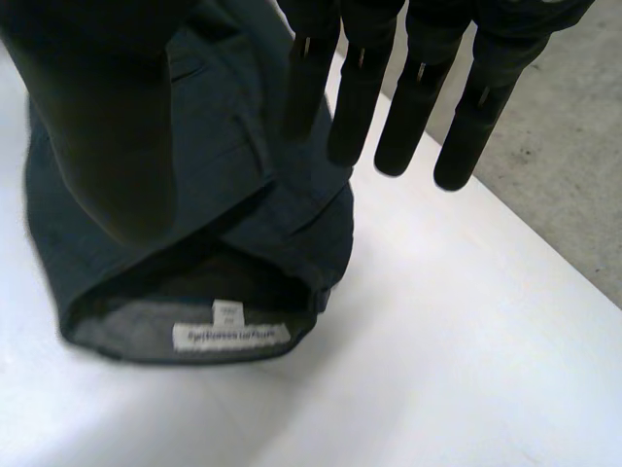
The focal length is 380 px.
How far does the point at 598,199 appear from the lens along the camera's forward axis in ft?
1.711

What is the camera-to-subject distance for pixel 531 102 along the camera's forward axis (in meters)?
0.540

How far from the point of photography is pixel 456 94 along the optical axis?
0.603 meters

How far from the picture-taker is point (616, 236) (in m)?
0.521

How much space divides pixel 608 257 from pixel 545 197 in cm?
11.6

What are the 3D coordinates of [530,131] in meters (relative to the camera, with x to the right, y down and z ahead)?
(0.323, -0.143, 0.552)

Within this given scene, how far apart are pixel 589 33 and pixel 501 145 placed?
0.167 m

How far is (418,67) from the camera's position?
0.126 meters

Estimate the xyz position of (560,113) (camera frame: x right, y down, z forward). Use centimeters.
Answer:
(34.7, -16.1, 52.1)

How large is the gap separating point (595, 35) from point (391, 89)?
0.948 ft

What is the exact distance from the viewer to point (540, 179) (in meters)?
0.560

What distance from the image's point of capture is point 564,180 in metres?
0.542

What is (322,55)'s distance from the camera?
0.435 feet

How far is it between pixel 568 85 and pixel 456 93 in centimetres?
15.0

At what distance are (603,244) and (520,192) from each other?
129 mm

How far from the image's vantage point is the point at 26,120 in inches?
11.91

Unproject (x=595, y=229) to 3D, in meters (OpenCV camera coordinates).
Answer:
(0.405, -0.002, 0.534)
